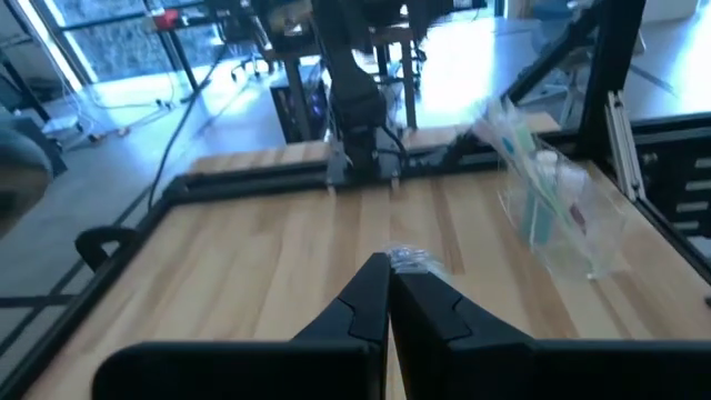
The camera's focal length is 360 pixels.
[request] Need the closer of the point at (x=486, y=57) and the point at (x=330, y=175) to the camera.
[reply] It's the point at (x=330, y=175).
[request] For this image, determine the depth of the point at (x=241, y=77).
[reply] 4.66 m from the camera.
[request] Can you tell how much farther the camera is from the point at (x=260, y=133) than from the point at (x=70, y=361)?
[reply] The point at (x=260, y=133) sits 2.63 m further back.
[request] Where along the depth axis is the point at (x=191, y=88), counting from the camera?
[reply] Maybe 4.34 m.
